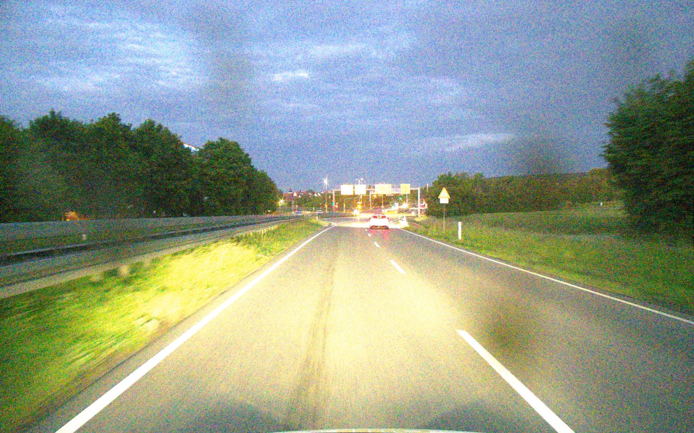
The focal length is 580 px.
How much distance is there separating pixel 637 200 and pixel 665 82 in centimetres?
510

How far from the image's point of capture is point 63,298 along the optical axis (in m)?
7.70

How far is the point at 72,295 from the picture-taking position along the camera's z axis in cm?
748

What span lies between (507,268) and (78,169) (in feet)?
178

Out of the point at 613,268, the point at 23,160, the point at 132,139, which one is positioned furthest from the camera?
the point at 132,139

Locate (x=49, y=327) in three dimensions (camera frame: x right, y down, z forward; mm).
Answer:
(-3282, 1185, 6316)

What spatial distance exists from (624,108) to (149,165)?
6289 centimetres

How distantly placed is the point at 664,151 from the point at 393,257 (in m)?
11.4

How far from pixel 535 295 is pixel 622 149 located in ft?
60.0

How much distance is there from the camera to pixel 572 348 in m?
6.77

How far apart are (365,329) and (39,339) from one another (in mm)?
3860

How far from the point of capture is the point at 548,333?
25.1ft

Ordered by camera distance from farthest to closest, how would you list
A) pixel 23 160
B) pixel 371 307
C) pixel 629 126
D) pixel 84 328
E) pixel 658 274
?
1. pixel 23 160
2. pixel 629 126
3. pixel 658 274
4. pixel 371 307
5. pixel 84 328

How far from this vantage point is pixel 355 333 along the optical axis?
7.51 metres

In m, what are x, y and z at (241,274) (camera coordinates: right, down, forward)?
(-2.66, 1.41, 13.95)

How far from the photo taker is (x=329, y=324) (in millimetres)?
8086

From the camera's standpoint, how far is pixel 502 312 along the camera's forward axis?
9.33 metres

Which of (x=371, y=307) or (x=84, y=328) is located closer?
(x=84, y=328)

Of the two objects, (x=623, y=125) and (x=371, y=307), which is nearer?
(x=371, y=307)

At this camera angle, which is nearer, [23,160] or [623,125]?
[623,125]

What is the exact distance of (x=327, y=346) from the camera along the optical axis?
6.72 m

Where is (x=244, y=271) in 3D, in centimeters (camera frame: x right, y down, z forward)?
(-268, 138, 1451)

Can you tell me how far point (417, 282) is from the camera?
13.2 meters
